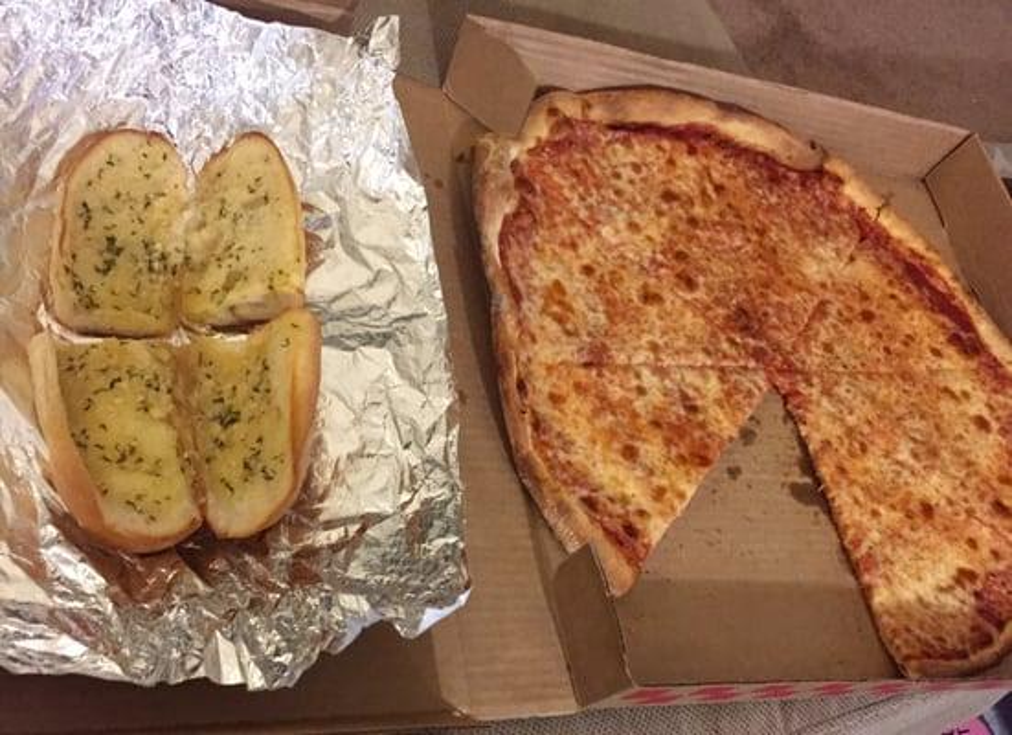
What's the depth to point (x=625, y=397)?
About 116.5 centimetres.
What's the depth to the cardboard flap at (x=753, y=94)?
About 130.4 centimetres.
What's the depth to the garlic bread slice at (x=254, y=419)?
About 94.4 centimetres.
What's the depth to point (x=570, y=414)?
About 113.2 centimetres.
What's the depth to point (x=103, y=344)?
About 94.3 centimetres.
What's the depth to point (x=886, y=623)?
About 115.2 centimetres.
